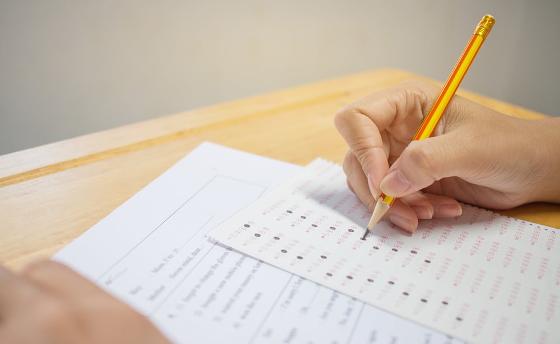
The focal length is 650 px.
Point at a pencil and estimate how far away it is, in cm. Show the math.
Location: (439, 105)
Edge pixels: (364, 238), (491, 16)
Size in the image = sqrt((491 - 364)^2 + (238 - 16)^2) = 256 px
True size: about 15.5 cm
Distance = focal length * true size / size in the image = 650 * 15.5 / 256 = 39.4 cm
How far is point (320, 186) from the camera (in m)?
0.428
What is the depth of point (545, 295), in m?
0.332
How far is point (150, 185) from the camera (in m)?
0.419
